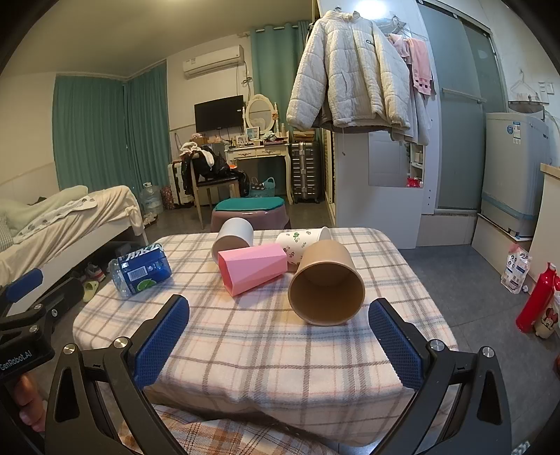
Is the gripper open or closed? The gripper is open, with its two fingers spread apart.
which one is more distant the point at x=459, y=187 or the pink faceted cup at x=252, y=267 the point at x=459, y=187
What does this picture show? A gripper faces a table with a checked cloth holding several cups and a blue packaged item, in a room with a bed, curtains and hanging clothes.
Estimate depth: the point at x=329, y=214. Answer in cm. 199.6cm
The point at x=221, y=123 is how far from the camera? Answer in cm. 256.6cm
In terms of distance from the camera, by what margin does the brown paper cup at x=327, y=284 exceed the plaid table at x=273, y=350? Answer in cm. 9.0cm
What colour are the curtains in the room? Green, or teal
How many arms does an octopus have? Eight
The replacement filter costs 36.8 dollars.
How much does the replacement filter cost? 36.8 dollars
